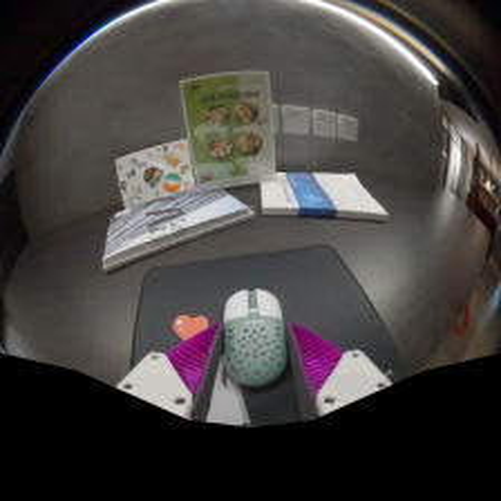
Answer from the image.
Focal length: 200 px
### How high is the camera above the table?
Roughly 194 millimeters

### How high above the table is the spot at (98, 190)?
Roughly 67 millimeters

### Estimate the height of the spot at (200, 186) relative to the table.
Roughly 24 millimeters

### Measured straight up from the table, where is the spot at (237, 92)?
Roughly 265 millimeters

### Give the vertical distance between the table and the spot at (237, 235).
Roughly 0 millimeters

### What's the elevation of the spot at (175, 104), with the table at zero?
Roughly 261 millimeters

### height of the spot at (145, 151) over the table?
Roughly 143 millimeters

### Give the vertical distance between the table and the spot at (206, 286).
Roughly 0 millimeters

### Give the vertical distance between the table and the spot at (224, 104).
Roughly 234 millimeters

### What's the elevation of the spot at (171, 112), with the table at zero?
Roughly 239 millimeters

